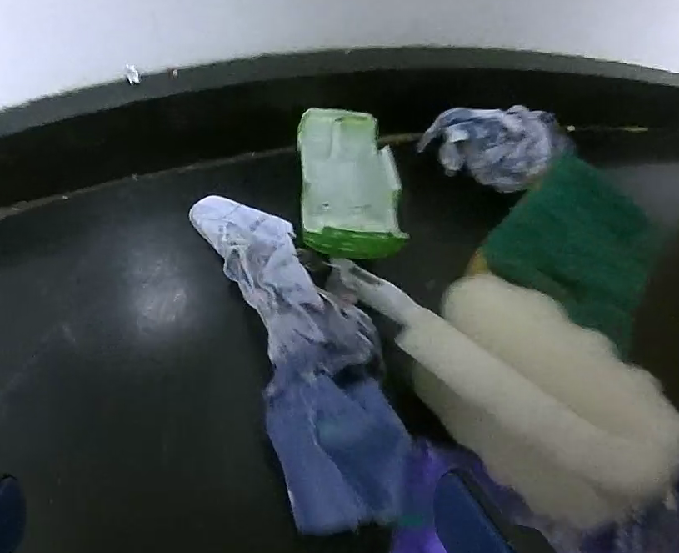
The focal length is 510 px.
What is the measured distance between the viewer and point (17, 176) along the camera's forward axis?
0.560ft

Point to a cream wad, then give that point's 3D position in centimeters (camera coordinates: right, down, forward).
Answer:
[539,375], at (5.3, 2.4, 12.5)

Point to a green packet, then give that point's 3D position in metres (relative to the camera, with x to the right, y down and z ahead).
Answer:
(347, 183), at (0.004, -0.034, 0.189)

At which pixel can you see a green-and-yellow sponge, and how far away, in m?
(572, 233), 0.185 m

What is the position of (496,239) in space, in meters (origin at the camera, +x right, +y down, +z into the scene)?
(0.057, -0.014, 0.178)

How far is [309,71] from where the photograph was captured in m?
0.19

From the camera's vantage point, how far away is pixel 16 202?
17.9 cm

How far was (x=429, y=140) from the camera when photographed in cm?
22.8

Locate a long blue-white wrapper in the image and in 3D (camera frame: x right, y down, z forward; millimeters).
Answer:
[306, 359], at (-9, 23, 141)

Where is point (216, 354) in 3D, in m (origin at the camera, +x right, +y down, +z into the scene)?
(-0.041, 0.026, 0.166)

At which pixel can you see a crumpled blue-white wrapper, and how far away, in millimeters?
[497,146], 209 millimeters

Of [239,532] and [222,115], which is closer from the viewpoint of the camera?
[239,532]

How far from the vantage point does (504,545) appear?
0.270 ft

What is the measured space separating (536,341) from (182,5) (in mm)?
160

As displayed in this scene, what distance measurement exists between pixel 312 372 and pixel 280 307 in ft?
0.08

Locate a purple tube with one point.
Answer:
[664, 542]

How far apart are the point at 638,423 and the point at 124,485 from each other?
146 millimetres

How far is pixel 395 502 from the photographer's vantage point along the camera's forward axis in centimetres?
12.1

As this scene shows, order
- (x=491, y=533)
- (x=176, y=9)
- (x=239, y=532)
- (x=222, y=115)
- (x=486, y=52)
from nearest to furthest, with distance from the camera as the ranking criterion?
(x=491, y=533)
(x=239, y=532)
(x=176, y=9)
(x=222, y=115)
(x=486, y=52)

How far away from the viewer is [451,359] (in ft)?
0.43

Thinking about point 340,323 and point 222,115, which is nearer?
point 340,323

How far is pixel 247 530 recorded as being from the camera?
13.5 centimetres

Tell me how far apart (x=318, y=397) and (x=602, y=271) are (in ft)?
0.40
